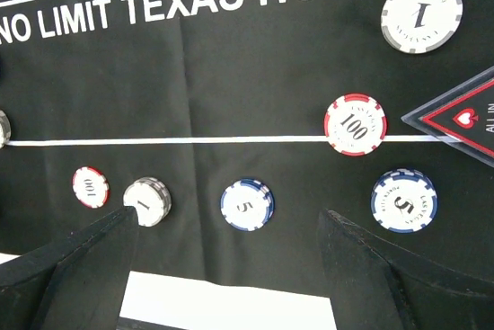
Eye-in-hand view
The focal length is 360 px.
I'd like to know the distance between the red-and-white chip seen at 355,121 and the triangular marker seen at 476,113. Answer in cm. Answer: The distance from the red-and-white chip seen at 355,121 to the triangular marker seen at 476,113 is 6.9 centimeters.
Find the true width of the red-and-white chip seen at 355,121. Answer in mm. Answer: Width-wise, the red-and-white chip seen at 355,121 comes in at 40 millimeters.
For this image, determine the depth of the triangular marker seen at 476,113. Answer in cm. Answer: Along the camera's viewing axis, the triangular marker seen at 476,113 is 20.9 centimeters out.
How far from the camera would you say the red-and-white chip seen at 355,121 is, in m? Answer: Along the camera's viewing axis, the red-and-white chip seen at 355,121 is 0.236 meters out.
